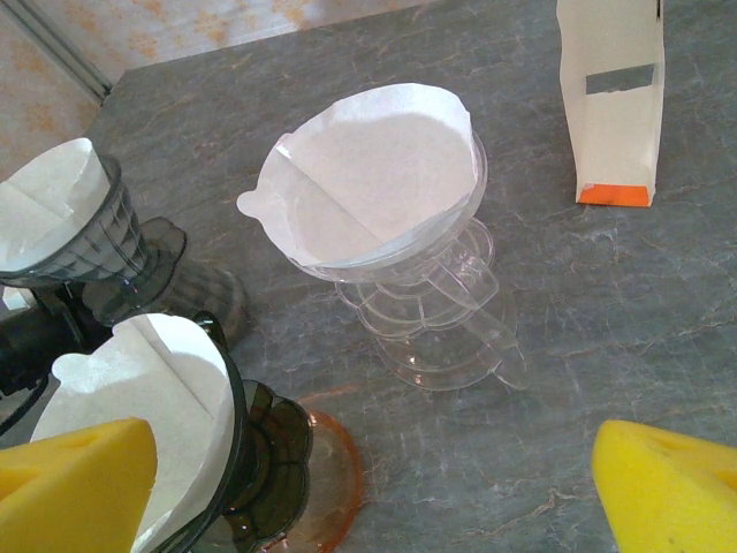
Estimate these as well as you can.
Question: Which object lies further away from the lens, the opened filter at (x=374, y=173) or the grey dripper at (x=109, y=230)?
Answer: the grey dripper

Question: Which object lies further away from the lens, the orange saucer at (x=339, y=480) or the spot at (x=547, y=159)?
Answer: the spot at (x=547, y=159)

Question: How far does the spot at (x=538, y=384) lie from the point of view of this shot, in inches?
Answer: 12.1 in

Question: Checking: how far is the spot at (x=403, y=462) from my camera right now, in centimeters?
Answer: 31.3 cm

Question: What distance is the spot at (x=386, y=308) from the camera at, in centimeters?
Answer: 26.3 cm

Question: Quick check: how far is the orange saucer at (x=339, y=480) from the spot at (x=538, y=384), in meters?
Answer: 0.152 m

